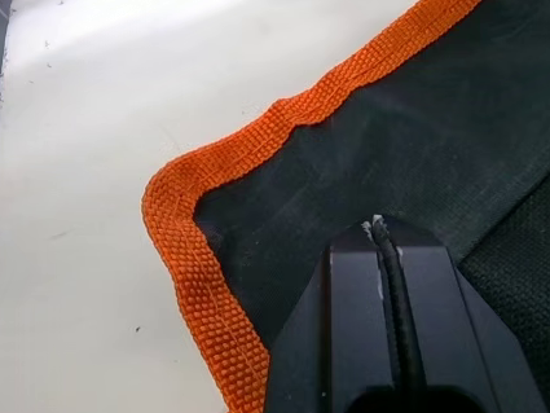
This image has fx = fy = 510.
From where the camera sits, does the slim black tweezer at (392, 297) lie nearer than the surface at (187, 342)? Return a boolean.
True

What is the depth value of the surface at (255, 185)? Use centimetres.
I'd say 11.7 cm.

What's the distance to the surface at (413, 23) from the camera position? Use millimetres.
Roughly 128 mm.

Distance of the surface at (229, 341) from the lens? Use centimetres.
The surface at (229, 341) sits about 9.5 cm away.

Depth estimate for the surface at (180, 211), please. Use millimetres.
Around 113 mm.

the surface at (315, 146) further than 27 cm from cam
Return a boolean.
False

